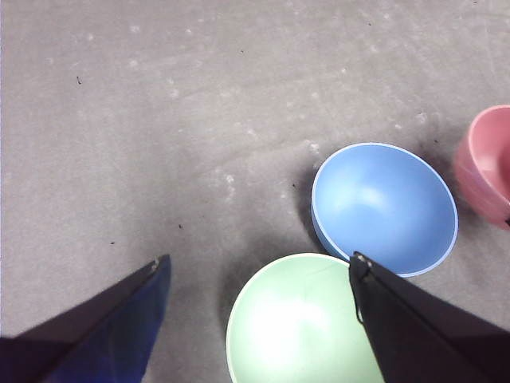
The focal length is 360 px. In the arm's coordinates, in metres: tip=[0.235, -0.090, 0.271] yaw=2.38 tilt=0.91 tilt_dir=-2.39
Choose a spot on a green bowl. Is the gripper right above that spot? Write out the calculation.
Green bowl: pixel (303, 323)
Spot straight below the gripper: (244, 352)
Offset right in the image ≈ 0.061 m
Offset up in the image ≈ 0.032 m
Image right, in the arm's axes = (cos(yaw), sin(yaw)) = (cos(2.38), sin(2.38)) = (-0.724, 0.690)
Image up, in the arm's axes = (-sin(yaw), cos(yaw)) = (-0.690, -0.724)
Move = offset right × image right + offset up × image up = 0.061 × (-0.724, 0.690) + 0.032 × (-0.690, -0.724) = (-0.066, 0.019) m
New position = tip + move = (0.235, -0.090) + (-0.066, 0.019) = (0.169, -0.071) m
Length of the move = √((-0.066)² + 0.019²) = 0.069 m
Lined up (within 0.02 m)? 0.069 ≥ 0.02, so no
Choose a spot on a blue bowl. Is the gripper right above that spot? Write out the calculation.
Blue bowl: pixel (384, 206)
Spot straight below the gripper: (244, 352)
Offset right in the image ≈ 0.169 m
Offset up in the image ≈ 0.168 m
Image right, in the arm's axes = (cos(yaw), sin(yaw)) = (cos(2.38), sin(2.38)) = (-0.724, 0.690)
Image up, in the arm's axes = (-sin(yaw), cos(yaw)) = (-0.690, -0.724)
Move = offset right × image right + offset up × image up = 0.169 × (-0.724, 0.690) + 0.168 × (-0.690, -0.724) = (-0.238, -0.005) m
New position = tip + move = (0.235, -0.090) + (-0.238, -0.005) = (-0.003, -0.095) m
Length of the move = √((-0.238)² + (-0.005)²) = 0.238 m
Lined up (within 0.02 m)? 0.238 ≥ 0.02, so no
